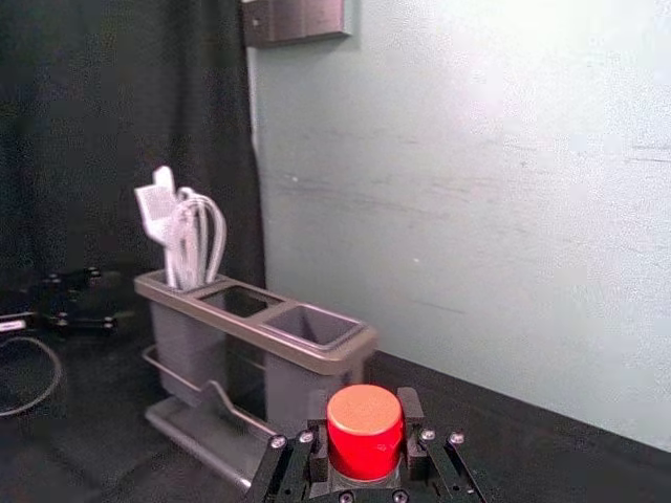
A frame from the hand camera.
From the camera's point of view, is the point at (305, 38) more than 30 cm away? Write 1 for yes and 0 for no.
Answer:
1
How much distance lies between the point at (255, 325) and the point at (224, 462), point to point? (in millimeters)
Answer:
154 mm
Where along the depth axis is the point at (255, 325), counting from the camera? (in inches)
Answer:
11.7 in
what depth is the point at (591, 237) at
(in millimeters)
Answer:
672 mm
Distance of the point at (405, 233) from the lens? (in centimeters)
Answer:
86.5 cm
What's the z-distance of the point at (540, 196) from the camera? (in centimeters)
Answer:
70.1 cm
